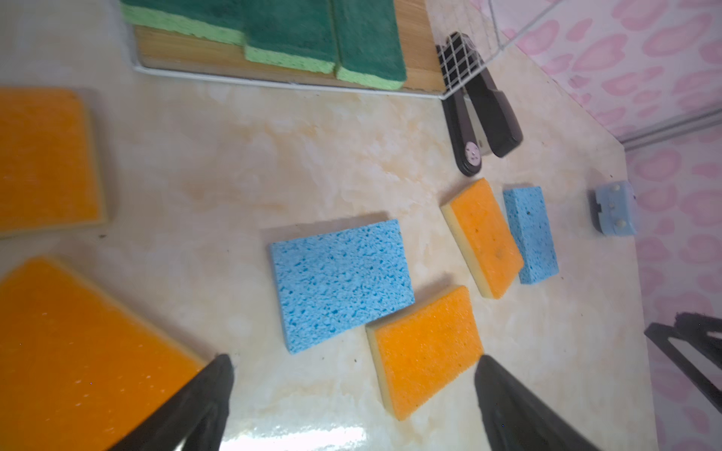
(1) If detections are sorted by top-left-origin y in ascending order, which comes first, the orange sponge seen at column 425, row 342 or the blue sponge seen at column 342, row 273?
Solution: the blue sponge
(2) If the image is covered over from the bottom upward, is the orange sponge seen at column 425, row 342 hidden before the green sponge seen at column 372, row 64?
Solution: yes
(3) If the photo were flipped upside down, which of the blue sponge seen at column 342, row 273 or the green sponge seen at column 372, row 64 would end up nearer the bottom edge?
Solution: the green sponge
